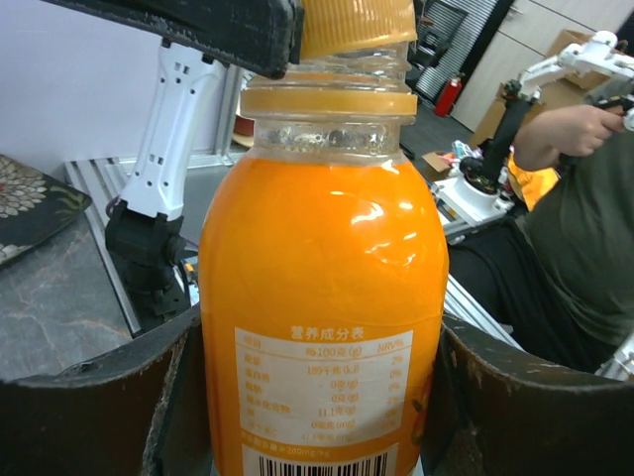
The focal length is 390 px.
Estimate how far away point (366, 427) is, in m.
0.086
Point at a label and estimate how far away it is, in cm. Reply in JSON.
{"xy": [315, 394], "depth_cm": 8.0}
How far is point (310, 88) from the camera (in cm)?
7.6
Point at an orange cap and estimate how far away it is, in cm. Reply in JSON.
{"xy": [338, 25], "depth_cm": 7.3}
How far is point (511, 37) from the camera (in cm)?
314.5
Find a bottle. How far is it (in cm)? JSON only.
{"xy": [324, 263], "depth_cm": 7.4}
